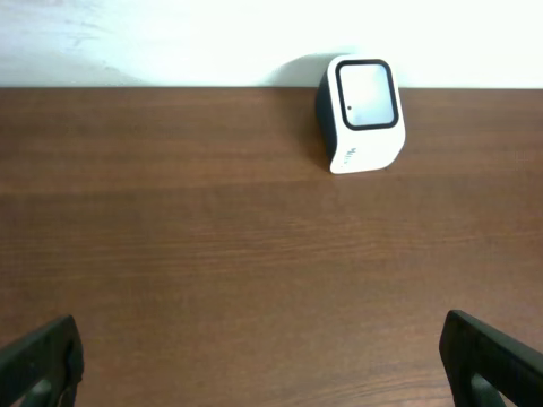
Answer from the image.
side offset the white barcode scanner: right by 11.3 cm
